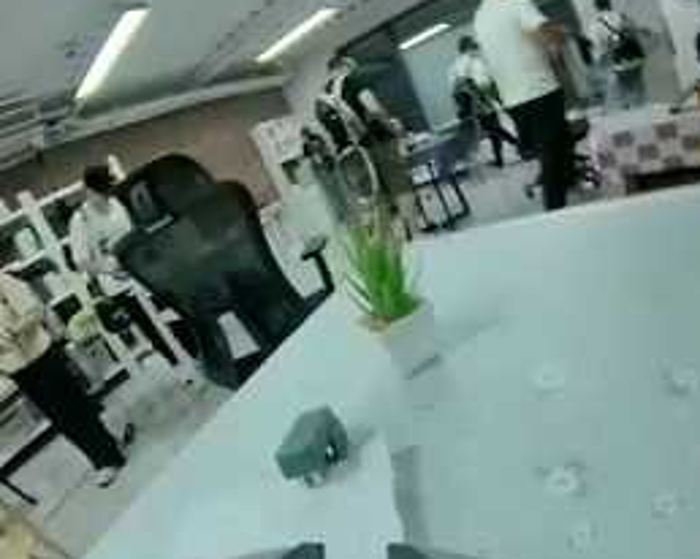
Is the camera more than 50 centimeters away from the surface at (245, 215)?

Yes.

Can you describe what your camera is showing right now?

A pale tabletop with a flower pattern holds a small potted plant and a dark green object, while several people stand around a room with shelves and an office chair behind it.

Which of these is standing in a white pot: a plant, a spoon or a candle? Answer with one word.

Plant

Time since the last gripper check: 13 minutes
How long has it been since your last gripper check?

It has been 13 minutes since my last gripper check.

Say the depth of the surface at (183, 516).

Approximately 25 centimeters.

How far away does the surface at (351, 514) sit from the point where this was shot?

Approximately 20 centimeters.

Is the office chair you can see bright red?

No, it's black.

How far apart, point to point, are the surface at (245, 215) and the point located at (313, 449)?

Approximately 106 centimeters.

